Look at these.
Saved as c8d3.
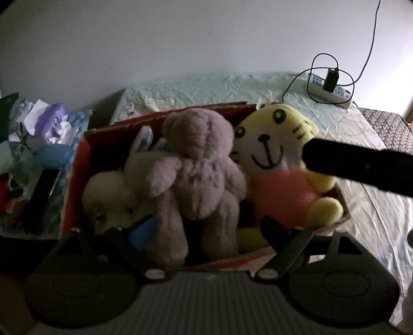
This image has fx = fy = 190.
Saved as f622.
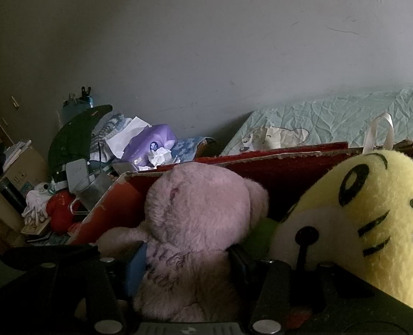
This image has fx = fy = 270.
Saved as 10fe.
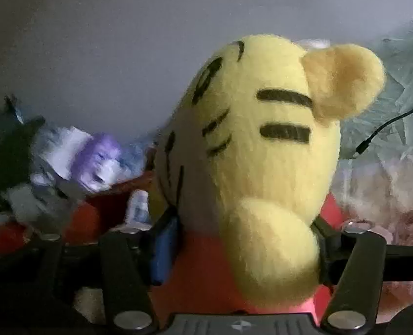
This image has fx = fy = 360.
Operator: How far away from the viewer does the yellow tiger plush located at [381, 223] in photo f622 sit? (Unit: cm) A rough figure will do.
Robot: 8 centimeters
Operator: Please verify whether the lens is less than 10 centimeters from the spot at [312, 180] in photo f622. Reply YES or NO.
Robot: NO
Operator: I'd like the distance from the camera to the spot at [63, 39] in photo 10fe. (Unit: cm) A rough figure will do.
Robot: 74 centimeters
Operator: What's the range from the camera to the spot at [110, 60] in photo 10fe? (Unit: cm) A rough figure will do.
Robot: 75 centimeters
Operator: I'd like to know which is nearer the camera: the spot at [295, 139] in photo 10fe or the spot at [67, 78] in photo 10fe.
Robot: The spot at [295, 139] in photo 10fe
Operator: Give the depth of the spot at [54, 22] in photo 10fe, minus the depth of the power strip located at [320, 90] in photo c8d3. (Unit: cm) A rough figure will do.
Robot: 22 centimeters
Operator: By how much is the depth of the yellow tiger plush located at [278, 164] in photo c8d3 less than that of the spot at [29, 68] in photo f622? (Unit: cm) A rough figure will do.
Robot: 82 centimeters
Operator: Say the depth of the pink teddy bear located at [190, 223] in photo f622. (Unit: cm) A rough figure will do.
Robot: 12 centimeters
